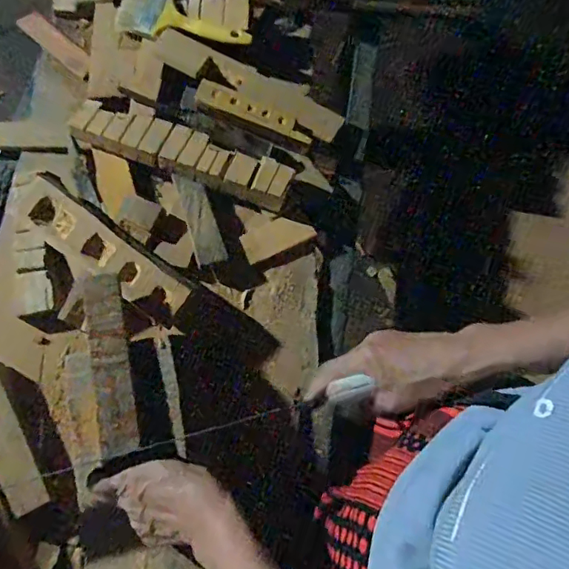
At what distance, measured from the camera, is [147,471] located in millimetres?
425

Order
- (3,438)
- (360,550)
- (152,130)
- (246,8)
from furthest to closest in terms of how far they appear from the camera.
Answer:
(246,8) → (152,130) → (3,438) → (360,550)

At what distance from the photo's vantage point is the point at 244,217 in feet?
2.115

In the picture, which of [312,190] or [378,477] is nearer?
[378,477]

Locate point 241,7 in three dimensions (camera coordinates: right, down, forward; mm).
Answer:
(-63, -399, 704)

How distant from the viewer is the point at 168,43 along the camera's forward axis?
27.14 inches

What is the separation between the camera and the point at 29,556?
49.6 cm

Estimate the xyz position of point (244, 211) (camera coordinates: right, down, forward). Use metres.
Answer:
(-0.052, -0.095, 0.645)

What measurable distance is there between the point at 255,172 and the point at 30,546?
482 mm

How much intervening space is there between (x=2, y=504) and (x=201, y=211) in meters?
0.387

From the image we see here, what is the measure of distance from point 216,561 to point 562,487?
23.8cm

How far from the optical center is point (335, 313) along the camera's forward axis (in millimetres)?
642

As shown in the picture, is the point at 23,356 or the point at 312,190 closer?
the point at 23,356

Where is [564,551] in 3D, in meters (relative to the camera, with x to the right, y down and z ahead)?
(0.162, 0.156, 0.334)

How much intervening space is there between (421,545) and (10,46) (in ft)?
2.666

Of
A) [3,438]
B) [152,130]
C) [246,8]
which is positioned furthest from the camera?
[246,8]

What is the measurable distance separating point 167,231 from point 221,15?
13.68 inches

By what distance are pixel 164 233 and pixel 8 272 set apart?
0.196 meters

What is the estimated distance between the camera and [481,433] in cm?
37.6

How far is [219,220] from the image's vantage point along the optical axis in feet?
2.086

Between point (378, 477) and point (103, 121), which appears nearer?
point (378, 477)

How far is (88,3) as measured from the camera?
729 mm

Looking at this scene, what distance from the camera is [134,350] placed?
502 millimetres
